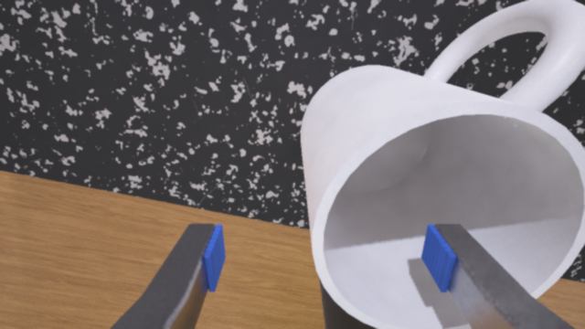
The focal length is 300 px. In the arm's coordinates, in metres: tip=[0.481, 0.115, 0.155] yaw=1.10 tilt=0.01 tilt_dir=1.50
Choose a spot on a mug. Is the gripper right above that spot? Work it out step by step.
Mug: at (445, 172)
Spot straight below the gripper: (309, 155)
Gap right in the image ≈ 0.065 m
Gap up in the image ≈ 0.000 m
Image right, in the arm's axes = (cos(yaw), sin(yaw)) = (cos(1.10), sin(1.10)) = (0.454, 0.891)
Image up, in the arm's axes = (-sin(yaw), cos(yaw)) = (-0.891, 0.454)
Move = gap right × image right + gap up × image up = 0.065 × (0.454, 0.891) + 0.000 × (-0.891, 0.454) = (0.030, 0.058) m
Goal = tip + move = (0.481, 0.115) + (0.030, 0.058) = (0.511, 0.173) m
Length of the move = √(0.030² + 0.058²) = 0.065 m
Lined up (within 0.02 m)? 0.065 ≥ 0.02, so no
